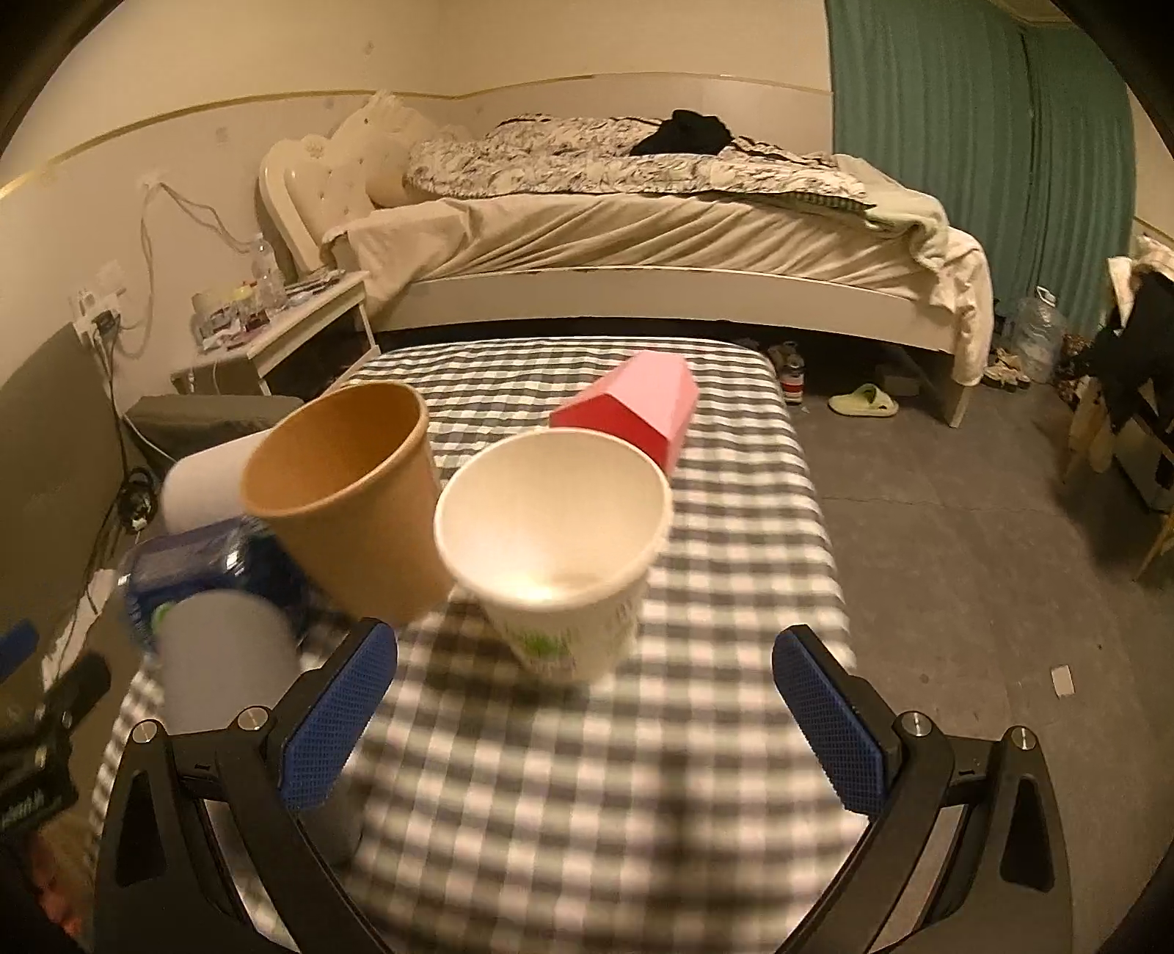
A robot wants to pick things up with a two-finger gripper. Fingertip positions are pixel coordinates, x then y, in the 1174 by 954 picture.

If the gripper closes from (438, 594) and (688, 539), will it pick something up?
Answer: Yes

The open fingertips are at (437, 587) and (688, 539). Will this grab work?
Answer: Yes

